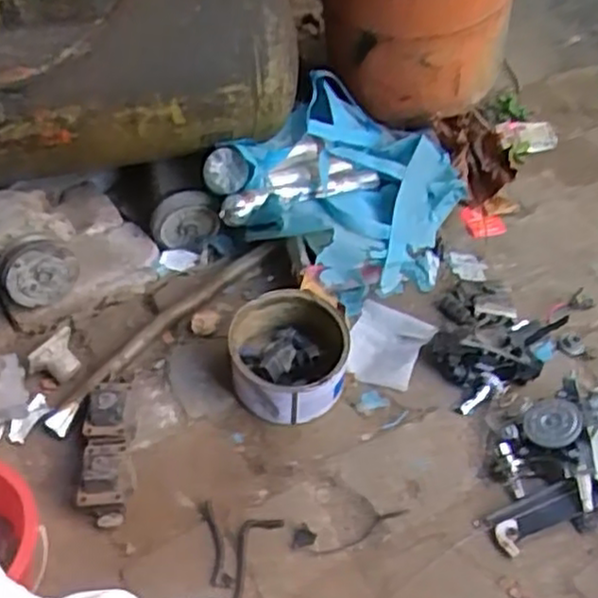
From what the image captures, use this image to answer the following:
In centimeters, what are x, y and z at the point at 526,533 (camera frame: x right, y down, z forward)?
(26.6, 27.4, 85.1)

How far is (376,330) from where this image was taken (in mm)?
1048

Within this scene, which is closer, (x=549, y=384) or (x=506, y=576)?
(x=506, y=576)

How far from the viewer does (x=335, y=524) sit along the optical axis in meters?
0.873

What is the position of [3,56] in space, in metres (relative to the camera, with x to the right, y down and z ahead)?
(-0.352, -0.289, 0.860)

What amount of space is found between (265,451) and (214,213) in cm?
39.1

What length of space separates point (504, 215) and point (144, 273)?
59.1cm

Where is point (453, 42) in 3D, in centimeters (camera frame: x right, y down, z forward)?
(25.3, -41.8, 117.7)

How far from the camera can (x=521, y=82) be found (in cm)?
147.8

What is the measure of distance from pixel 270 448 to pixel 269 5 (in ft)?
2.030

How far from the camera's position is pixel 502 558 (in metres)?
0.840

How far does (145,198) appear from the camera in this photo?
1.241 m

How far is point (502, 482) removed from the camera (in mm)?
894

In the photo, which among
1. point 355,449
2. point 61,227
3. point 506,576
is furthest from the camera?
point 61,227

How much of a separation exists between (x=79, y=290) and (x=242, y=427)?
33.1cm

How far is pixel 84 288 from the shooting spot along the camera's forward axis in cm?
107.3

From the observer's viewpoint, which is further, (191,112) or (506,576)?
(191,112)

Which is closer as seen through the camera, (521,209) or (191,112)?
(191,112)

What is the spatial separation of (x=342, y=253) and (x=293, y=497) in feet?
1.147

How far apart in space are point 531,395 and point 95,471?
1.824 ft

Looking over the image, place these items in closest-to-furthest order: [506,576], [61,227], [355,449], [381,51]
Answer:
[506,576]
[355,449]
[61,227]
[381,51]

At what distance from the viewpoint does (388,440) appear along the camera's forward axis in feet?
3.093

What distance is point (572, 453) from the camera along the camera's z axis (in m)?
0.876
